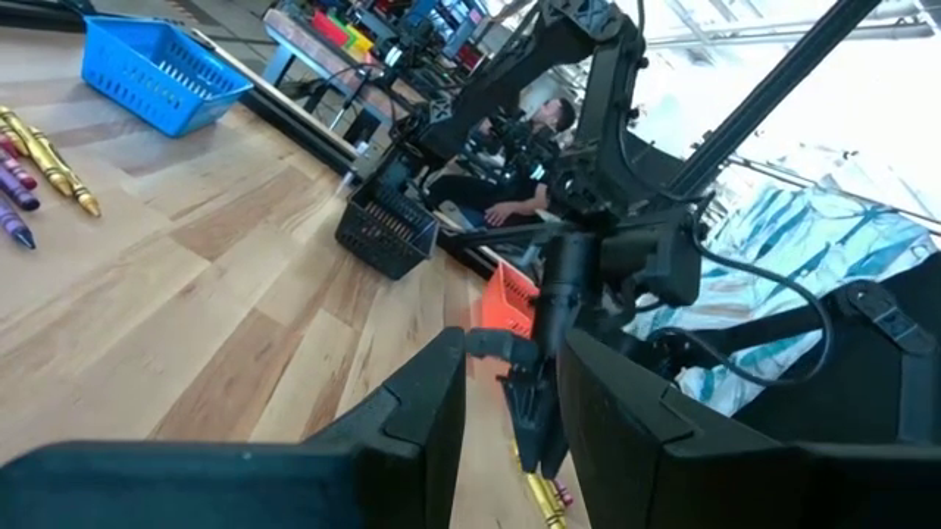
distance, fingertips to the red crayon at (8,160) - 37.9 cm.
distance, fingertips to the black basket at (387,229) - 43.5 cm.
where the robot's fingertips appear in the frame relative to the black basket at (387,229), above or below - Below.
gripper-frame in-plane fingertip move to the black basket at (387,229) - Left by 10.8 cm, then down by 8.5 cm.
